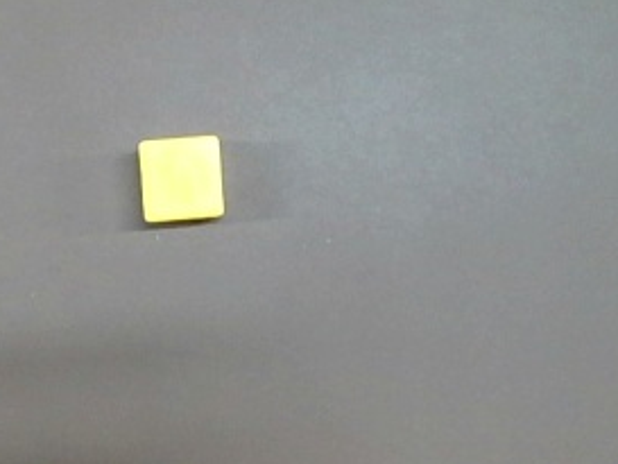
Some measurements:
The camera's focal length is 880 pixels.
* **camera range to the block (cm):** 55
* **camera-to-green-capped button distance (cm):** Green-capped button not found.
